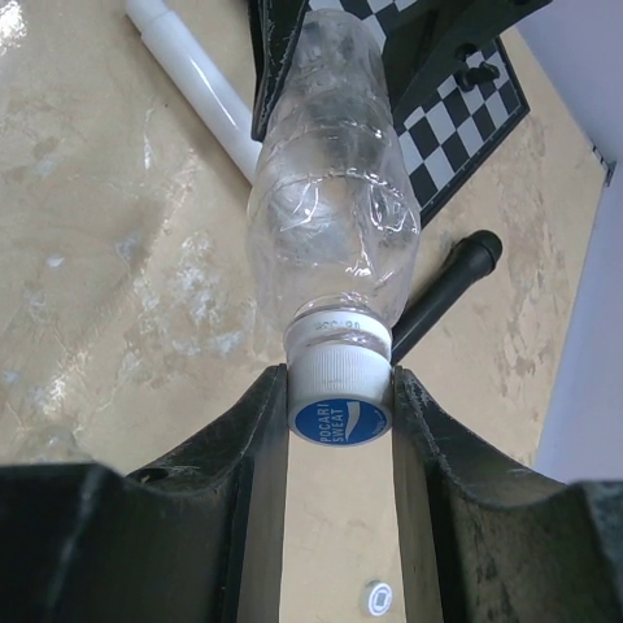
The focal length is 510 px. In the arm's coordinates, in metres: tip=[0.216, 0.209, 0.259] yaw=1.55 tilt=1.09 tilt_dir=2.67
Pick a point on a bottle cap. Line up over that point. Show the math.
Bottle cap: at (338, 382)
Spot straight below the gripper: (108, 360)
Error right in the image ≈ -0.013 m (measured in the arm's xy plane; from this camera angle, the point appears right of the landing spot)
Error up in the image ≈ 0.001 m
Image right, in the arm's axes = (cos(yaw), sin(yaw)) = (cos(1.55), sin(1.55)) = (0.021, 1.000)
Image up, in the arm's axes = (-sin(yaw), cos(yaw)) = (-1.000, 0.021)
Move = error right × image right + error up × image up = -0.013 × (0.021, 1.000) + 0.001 × (-1.000, 0.021) = (-0.001, -0.013) m
Goal = tip + move = (0.216, 0.209) + (-0.001, -0.013) = (0.215, 0.196) m
Distance to move = √((-0.001)² + (-0.013)²) = 0.013 m
Lined up to begin with (within 0.02 m)? 0.013 < 0.02, so yes
